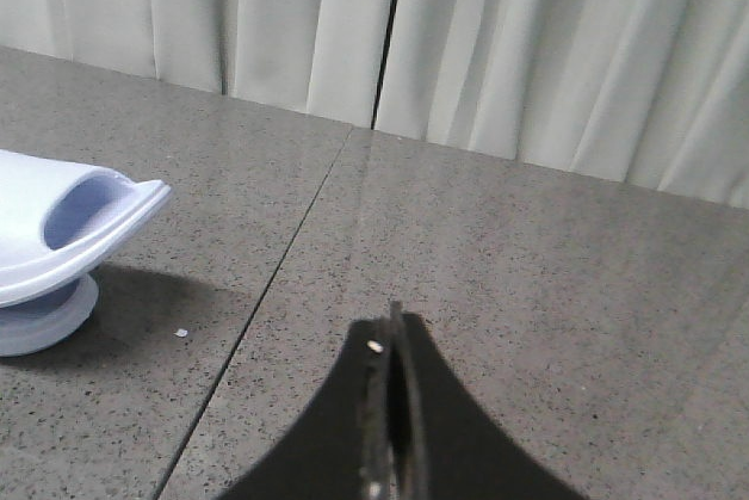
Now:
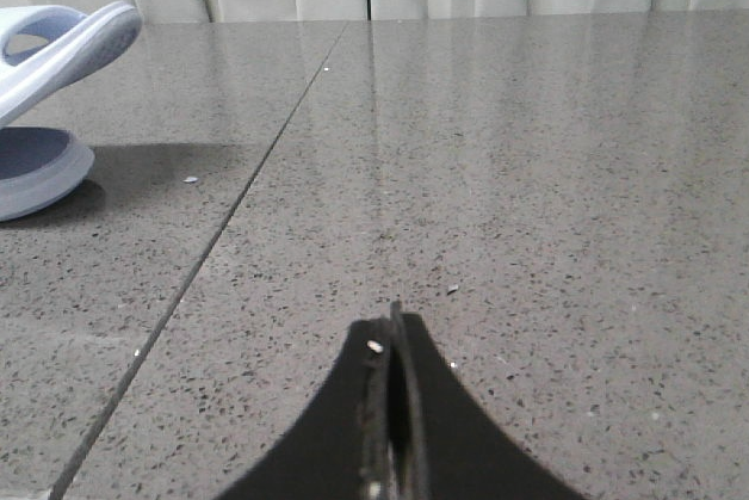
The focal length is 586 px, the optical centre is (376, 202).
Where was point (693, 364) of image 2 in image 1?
out of view
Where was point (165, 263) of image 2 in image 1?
[148, 447]
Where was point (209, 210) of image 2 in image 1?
[193, 381]
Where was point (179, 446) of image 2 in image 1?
out of view
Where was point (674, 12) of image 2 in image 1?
[644, 189]
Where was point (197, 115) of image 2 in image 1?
[197, 237]
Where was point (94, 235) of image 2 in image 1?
[87, 394]
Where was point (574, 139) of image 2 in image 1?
[526, 352]
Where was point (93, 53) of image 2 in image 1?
[124, 241]
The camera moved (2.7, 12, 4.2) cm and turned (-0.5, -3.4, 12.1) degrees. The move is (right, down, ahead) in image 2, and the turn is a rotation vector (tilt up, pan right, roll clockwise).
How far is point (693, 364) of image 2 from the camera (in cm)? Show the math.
Match in image 1: out of view, so can't triangulate
Estimated depth ≈ 21.0 cm
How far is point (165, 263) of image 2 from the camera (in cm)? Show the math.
Match in image 1: (148, 447)
Lens distortion: small
Without the rotation = (148, 447) rotated by (0.5, 3.4, -12.1) degrees = (242, 474)
Parallax in y = 474 - 263 = 211 px
Pixels from centre = 474 - 202 = 272 px
Depth = (focal length × move down - pixels from centre × move ahead) / parallax = (586 × 12 - 272 × 4.2) / 211 = (7032 - 1142.4) / 211 = 5889.6 / 211 = 27.9 cm
